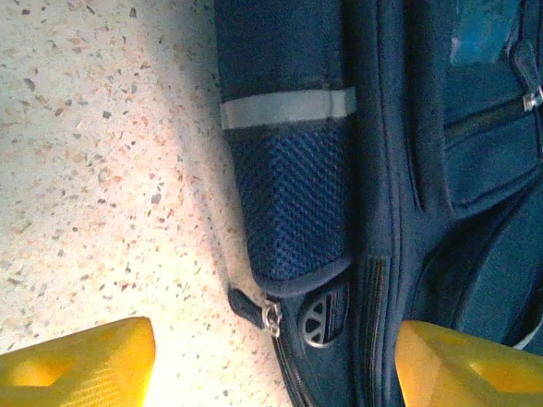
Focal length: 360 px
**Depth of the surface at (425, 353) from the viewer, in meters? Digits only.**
0.08

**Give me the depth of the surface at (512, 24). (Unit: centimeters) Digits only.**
19

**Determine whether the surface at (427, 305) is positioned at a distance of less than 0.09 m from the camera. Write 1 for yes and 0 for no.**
0

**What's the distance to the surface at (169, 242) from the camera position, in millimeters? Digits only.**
162

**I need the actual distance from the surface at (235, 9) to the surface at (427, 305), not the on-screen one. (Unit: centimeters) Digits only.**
16

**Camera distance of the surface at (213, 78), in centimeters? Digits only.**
16

